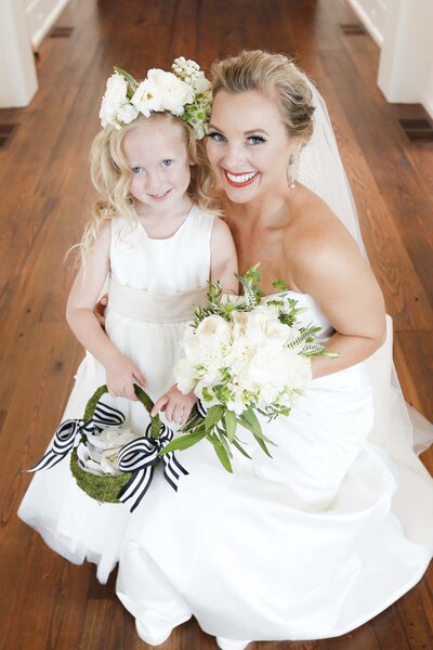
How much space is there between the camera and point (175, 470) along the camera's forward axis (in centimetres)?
196

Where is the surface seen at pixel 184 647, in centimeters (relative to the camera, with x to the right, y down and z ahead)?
(-8, 84, 217)

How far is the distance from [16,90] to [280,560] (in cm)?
419

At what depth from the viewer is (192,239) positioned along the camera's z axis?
2.10 meters

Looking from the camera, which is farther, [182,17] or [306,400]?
[182,17]

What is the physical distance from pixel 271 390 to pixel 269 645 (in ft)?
2.82

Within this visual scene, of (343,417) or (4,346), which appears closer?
(343,417)

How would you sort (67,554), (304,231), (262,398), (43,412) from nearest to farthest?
(262,398)
(304,231)
(67,554)
(43,412)

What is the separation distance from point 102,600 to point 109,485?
0.57 meters

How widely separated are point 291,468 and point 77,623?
2.41ft

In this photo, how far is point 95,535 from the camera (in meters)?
2.27

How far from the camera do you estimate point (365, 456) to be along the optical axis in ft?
7.33

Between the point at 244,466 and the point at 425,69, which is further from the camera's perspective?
the point at 425,69

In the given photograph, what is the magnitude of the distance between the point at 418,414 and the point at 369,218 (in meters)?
1.58

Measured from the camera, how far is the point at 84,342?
2154 millimetres

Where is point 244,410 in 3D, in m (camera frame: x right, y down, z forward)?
(0.06, 0.18, 1.73)

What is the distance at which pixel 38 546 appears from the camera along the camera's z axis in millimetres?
2473

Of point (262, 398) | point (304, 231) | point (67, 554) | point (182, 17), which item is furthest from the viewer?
point (182, 17)

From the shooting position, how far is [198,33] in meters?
6.66

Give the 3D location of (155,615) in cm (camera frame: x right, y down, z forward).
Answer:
(-16, 74, 213)

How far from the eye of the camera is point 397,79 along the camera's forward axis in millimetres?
5285

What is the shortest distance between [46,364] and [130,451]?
4.53 feet

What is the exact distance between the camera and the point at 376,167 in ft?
15.1
